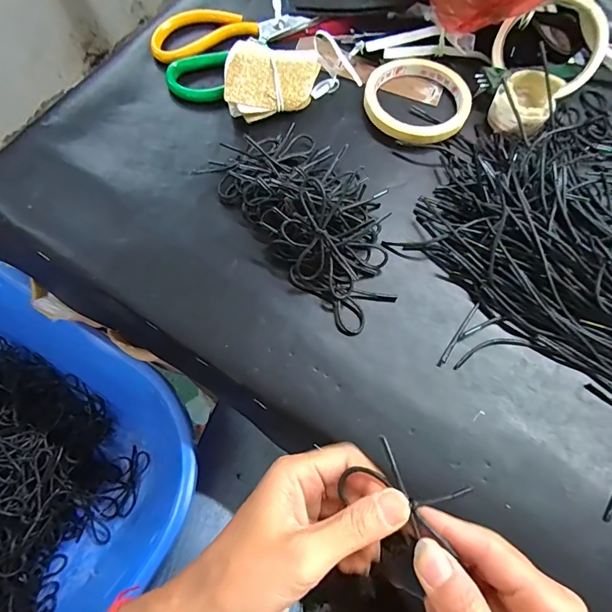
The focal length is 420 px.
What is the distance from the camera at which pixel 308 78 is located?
0.37m

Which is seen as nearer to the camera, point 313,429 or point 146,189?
point 313,429

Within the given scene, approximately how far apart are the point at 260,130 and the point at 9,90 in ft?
3.43

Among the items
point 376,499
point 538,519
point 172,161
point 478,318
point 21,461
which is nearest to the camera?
point 376,499

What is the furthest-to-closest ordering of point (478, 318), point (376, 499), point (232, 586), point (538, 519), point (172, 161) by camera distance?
point (172, 161) > point (478, 318) > point (538, 519) > point (376, 499) > point (232, 586)

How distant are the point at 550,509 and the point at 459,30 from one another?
0.40 m

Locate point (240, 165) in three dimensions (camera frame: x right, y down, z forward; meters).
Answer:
(-0.054, -0.116, 0.344)

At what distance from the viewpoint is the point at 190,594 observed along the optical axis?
0.20 metres

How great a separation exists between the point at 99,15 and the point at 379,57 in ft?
3.71

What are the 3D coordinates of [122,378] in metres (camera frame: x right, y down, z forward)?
(-0.229, 0.090, 0.523)

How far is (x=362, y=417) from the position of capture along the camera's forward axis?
0.29m

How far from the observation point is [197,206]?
0.35 m

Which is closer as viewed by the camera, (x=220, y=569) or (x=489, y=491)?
(x=220, y=569)

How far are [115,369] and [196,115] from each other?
323 mm

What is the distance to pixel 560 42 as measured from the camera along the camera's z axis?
15.76 inches

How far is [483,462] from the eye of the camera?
0.28 meters

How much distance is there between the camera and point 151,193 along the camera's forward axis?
13.65 inches

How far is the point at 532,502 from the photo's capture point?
0.891 feet

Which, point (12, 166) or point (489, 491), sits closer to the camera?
point (489, 491)

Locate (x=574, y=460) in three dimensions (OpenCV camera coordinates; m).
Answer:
(0.181, 0.104, 0.282)

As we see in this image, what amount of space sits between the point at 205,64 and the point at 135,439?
42.7 centimetres

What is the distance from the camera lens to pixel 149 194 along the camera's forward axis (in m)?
0.35

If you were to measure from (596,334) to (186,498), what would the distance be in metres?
0.34
